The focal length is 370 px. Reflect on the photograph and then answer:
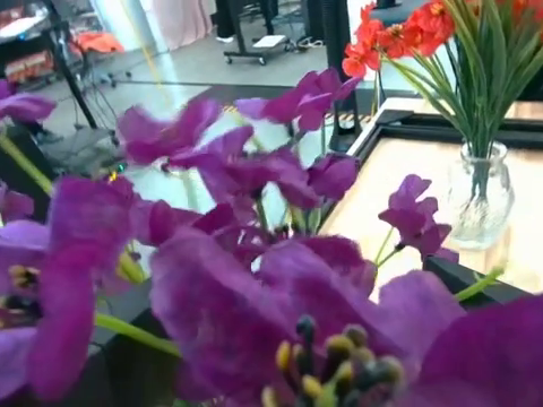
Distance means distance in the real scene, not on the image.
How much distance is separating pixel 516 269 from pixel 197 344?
1.477 ft

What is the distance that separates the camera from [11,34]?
2.405 meters

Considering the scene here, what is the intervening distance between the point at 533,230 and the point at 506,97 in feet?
0.670

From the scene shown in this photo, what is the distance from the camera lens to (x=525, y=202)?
48.7 centimetres

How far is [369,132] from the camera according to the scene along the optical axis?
692mm

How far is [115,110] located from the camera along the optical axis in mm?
3606

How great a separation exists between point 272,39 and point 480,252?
410.3 cm

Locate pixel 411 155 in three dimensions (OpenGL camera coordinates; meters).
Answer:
(0.243, 0.084, -0.631)

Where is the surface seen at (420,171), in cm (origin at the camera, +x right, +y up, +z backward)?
(24.3, 5.3, -59.0)

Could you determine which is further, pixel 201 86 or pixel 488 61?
pixel 201 86

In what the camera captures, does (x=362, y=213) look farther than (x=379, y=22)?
Yes

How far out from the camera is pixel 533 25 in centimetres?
27.6

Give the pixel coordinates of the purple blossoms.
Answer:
[224, 285]

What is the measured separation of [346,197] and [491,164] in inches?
8.98

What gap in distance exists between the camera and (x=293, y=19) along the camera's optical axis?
432.9cm

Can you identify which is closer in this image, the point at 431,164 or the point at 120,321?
the point at 120,321

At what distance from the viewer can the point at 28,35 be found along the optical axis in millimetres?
2498

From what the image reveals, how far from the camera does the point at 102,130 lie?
124.99 inches
